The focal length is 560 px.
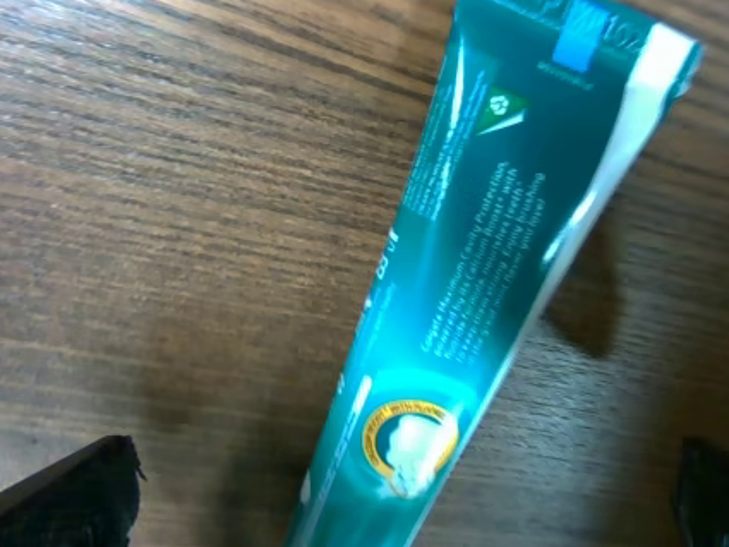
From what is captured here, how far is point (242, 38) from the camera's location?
0.076 m

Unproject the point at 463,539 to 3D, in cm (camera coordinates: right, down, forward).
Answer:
(2.3, 6.1, 12.6)

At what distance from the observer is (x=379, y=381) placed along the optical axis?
8.5cm

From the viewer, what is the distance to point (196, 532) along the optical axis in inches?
4.71

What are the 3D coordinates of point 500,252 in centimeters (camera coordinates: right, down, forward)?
(1.9, -0.3, 7.6)

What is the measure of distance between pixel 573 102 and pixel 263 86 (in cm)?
4.2

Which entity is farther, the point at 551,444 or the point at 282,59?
the point at 551,444

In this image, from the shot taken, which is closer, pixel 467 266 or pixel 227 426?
pixel 467 266

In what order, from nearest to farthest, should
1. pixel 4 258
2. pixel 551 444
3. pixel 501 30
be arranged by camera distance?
1. pixel 501 30
2. pixel 4 258
3. pixel 551 444

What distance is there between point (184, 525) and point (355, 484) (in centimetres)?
4.8

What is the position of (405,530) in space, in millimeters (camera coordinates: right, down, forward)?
(7, 44, 95)

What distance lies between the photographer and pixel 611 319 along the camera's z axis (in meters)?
0.099

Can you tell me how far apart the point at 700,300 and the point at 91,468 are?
106 mm

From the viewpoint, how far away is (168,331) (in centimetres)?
9.6

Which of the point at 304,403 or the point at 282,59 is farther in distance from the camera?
the point at 304,403

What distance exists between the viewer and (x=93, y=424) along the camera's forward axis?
0.105 m

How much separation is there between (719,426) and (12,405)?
13.8cm

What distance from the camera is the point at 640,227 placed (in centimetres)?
9.1

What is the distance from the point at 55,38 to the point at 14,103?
1.1 cm

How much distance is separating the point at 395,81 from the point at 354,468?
6.0 centimetres

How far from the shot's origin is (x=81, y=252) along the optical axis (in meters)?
0.089

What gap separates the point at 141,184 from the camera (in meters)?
0.084

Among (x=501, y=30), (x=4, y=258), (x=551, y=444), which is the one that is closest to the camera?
(x=501, y=30)
